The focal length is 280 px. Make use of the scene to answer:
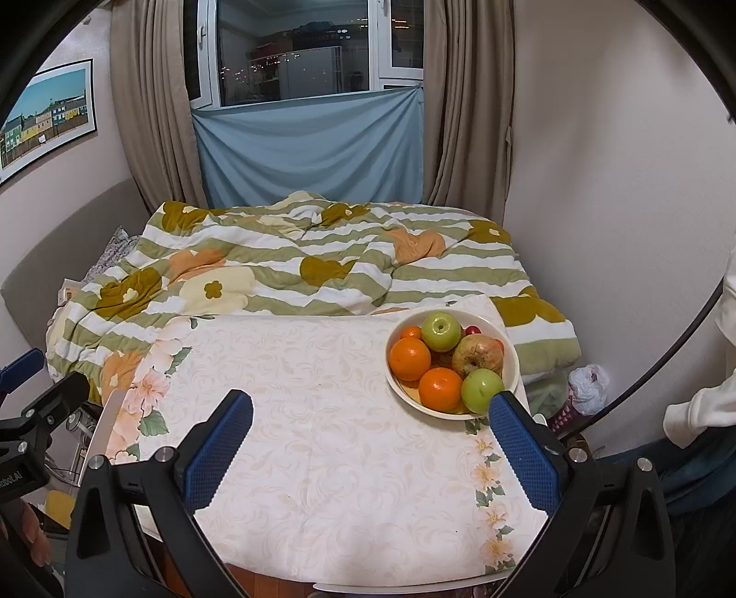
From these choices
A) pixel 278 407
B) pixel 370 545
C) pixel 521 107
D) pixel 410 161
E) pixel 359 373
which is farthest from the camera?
pixel 410 161

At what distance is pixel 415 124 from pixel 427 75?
0.33m

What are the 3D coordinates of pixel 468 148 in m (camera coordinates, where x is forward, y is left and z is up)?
(1.203, -0.510, 0.849)

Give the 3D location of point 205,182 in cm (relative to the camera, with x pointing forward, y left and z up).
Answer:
(138.8, 100.0, 80.9)

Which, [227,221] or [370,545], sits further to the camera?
[227,221]

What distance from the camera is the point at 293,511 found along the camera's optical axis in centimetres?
25.7

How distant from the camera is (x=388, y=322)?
1.579 ft

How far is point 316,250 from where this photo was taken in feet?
3.36

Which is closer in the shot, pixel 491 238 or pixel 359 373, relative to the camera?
pixel 359 373

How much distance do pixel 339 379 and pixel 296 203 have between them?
1123 mm

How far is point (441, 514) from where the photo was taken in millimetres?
253

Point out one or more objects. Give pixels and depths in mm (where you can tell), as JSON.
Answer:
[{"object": "bag", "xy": [589, 382], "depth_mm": 632}, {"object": "reddish-yellow apple", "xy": [479, 355], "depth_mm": 335}, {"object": "cloth-covered table", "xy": [322, 460], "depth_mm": 307}, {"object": "small red fruit", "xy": [473, 330]}, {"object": "striped floral quilt", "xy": [299, 258], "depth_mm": 889}]

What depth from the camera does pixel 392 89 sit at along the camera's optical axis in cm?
112.1

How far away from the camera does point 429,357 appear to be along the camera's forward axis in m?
0.36

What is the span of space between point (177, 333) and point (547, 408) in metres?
0.93

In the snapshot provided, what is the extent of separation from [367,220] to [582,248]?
84.8 cm

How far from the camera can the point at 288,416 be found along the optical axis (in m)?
0.35

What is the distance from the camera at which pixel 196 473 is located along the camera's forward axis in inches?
2.39
